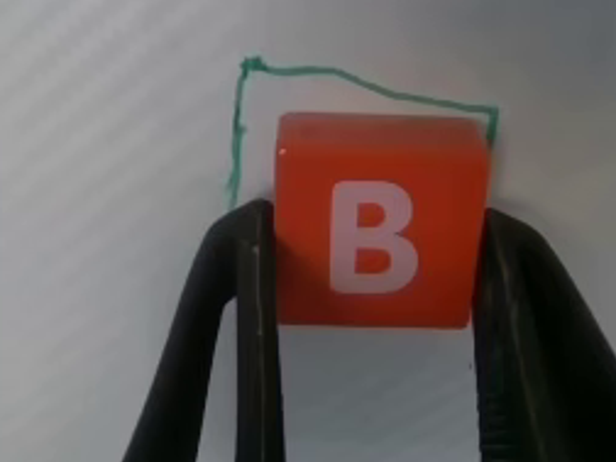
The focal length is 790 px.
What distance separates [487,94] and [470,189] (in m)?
0.020

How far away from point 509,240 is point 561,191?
2.3 centimetres

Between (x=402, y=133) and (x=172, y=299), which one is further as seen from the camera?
(x=172, y=299)

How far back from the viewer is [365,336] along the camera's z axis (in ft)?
0.470

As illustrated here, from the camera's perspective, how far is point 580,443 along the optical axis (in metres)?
0.088

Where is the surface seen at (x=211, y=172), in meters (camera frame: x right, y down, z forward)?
(-0.016, -0.009, 0.129)

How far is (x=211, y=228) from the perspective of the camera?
0.408 ft

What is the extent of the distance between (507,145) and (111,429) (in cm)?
9.2

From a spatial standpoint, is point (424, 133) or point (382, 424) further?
point (382, 424)

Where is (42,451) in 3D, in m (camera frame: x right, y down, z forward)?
(-0.053, 0.044, 0.157)

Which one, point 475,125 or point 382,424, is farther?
point 382,424

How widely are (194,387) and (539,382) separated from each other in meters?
0.040

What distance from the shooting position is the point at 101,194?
13.1 cm

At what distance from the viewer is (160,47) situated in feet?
0.396

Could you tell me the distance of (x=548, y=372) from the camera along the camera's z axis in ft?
0.318

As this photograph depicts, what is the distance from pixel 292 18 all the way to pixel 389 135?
23 mm

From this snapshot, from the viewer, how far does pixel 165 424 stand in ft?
0.285

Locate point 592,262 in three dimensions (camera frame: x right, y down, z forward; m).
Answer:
(0.049, 0.006, 0.135)

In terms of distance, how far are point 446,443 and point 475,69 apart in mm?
74

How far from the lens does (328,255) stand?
0.116 metres

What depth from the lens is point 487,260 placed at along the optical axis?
113 mm
